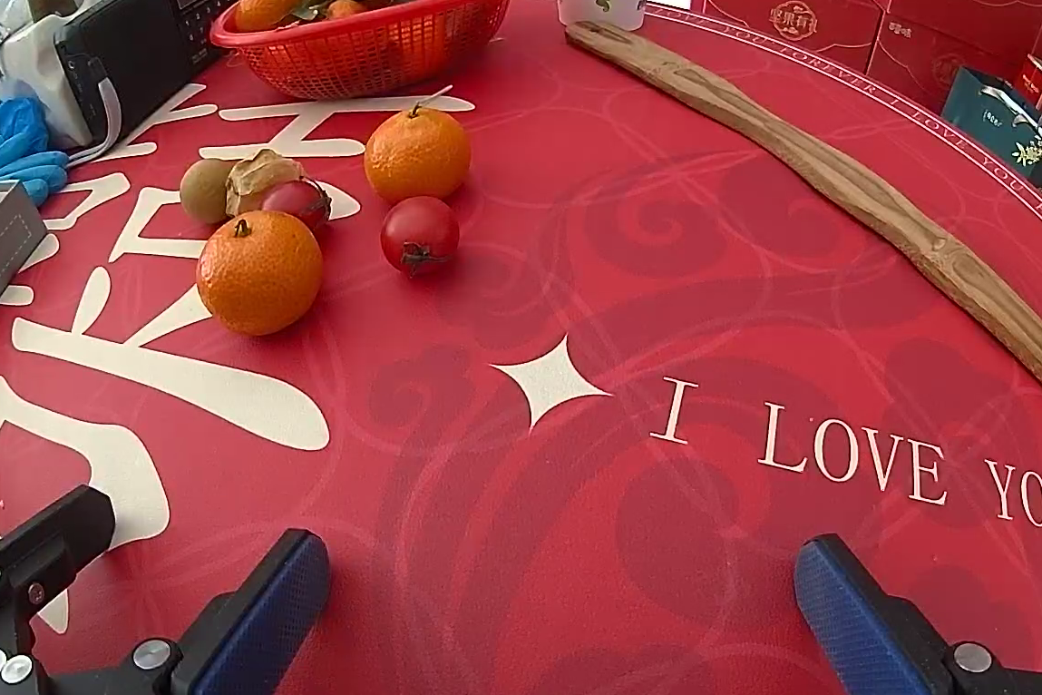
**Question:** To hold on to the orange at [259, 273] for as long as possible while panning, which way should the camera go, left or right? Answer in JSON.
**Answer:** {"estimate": "left"}

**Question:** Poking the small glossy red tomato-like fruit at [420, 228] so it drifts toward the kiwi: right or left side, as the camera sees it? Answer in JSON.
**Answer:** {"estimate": "right"}

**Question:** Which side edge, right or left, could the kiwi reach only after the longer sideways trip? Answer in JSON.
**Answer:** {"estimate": "right"}

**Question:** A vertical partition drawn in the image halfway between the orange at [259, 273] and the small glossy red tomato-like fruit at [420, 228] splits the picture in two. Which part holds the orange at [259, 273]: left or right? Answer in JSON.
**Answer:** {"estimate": "left"}

